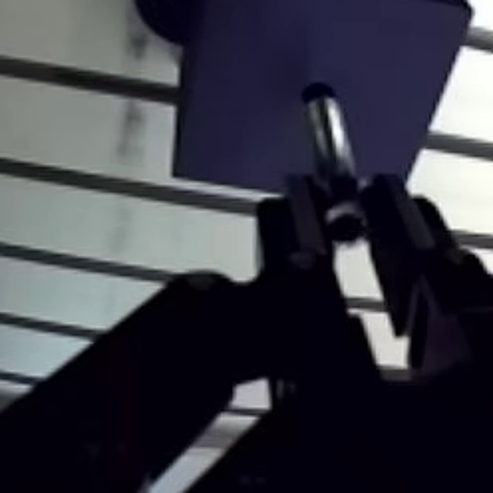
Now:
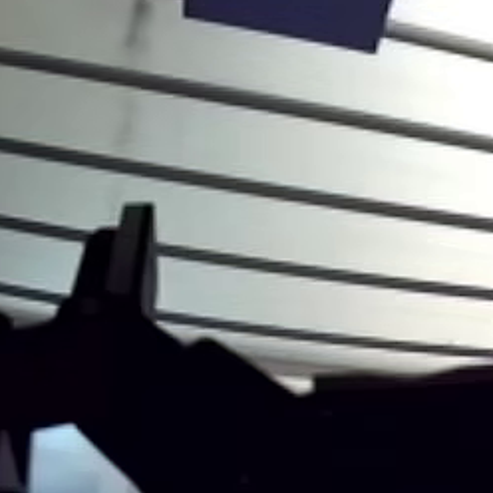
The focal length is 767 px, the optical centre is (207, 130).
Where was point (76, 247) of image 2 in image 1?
[72, 343]
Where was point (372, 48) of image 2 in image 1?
hidden
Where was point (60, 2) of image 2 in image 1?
[41, 109]
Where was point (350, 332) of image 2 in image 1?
hidden
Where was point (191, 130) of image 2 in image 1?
[191, 237]
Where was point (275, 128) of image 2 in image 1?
hidden
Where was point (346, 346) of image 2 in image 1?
hidden
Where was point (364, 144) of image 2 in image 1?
hidden
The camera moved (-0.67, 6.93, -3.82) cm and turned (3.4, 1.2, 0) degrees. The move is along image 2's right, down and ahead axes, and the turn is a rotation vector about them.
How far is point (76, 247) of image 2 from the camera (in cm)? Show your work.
Same point in image 1: (72, 343)
Lens distortion: too large to triangulate
Estimated depth ≈ 41.8 cm
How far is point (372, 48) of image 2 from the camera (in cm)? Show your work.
Same point in image 1: hidden, so can't triangulate
Estimated depth ≈ 28.1 cm
